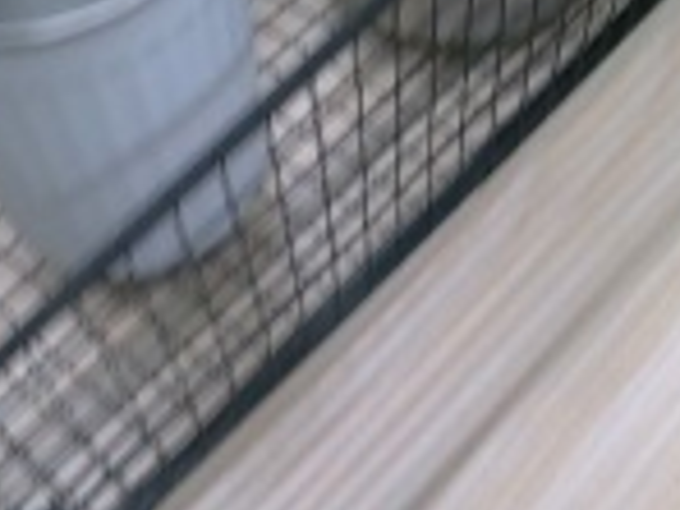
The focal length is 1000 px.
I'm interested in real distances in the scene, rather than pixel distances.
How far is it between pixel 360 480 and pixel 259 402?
0.04 metres

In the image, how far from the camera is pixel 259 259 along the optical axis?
0.29 metres

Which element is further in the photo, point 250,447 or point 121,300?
point 121,300

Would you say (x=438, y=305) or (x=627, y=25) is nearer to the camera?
(x=438, y=305)

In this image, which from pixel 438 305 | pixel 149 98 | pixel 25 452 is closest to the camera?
pixel 149 98

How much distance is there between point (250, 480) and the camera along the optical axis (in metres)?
0.26

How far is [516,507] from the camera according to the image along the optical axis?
253 millimetres

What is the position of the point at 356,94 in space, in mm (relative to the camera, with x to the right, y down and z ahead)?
(4, -51, 328)

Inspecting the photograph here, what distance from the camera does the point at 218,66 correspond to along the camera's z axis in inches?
9.46

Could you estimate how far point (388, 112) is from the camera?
322 millimetres

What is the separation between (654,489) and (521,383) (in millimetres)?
41

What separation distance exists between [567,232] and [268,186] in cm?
8.8

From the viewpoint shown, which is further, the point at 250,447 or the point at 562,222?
the point at 562,222

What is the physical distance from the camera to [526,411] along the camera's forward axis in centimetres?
26.7

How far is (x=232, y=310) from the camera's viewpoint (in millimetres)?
286

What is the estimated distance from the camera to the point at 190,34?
0.23 m

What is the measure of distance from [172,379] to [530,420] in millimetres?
96

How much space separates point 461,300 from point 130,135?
10.6 centimetres

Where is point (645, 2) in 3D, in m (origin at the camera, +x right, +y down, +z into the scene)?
(0.092, -0.078, 0.337)

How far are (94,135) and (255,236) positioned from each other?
79 mm

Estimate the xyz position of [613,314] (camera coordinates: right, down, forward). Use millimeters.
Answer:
(71, 17, 282)

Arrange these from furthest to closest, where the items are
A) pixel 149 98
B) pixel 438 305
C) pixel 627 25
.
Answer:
pixel 627 25 → pixel 438 305 → pixel 149 98

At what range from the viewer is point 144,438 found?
26.2 cm
